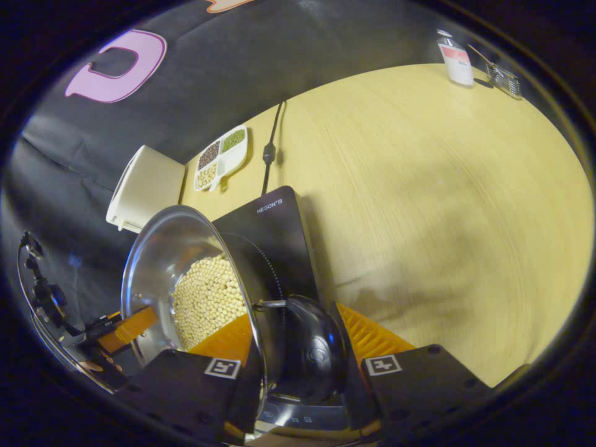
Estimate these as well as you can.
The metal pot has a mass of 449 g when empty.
Determine whether the cooktop at (272, 235) or pixel (213, 108) is closer to the camera.

the cooktop at (272, 235)

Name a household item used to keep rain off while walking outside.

An umbrella

For this image, determine the depth of pixel (201, 103).

335 mm

Guess how far pixel (295, 184) is from the lens.

285 mm

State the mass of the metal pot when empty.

The empty metal pot has a mass of 449 g.

Between pixel (201, 103) and the cooktop at (272, 235), what's the distance?

399 mm

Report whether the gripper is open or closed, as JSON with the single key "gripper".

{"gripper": "open"}

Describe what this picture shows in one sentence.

A gripper with orange fingers reaches around the black handle of a shiny metal pot holding pale round pieces, beside a black cooktop on a light wooden table.

